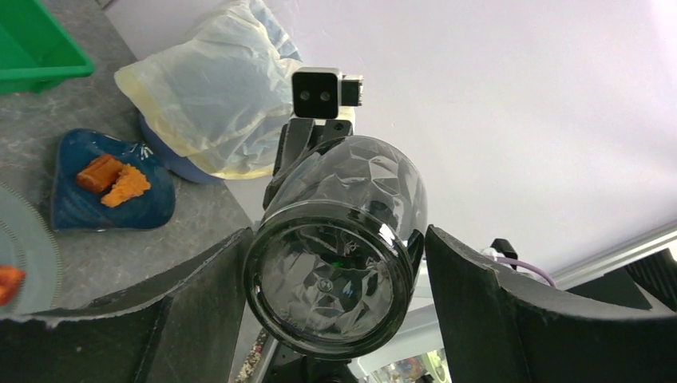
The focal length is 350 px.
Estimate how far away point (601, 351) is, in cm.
5.2
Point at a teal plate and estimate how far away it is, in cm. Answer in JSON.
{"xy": [29, 250], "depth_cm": 33.1}
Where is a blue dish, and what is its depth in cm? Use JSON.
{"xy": [144, 213], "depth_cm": 48.1}
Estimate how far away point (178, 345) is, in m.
0.079
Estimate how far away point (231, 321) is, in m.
0.118
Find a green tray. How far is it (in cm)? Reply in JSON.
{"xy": [50, 57], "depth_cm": 46.0}
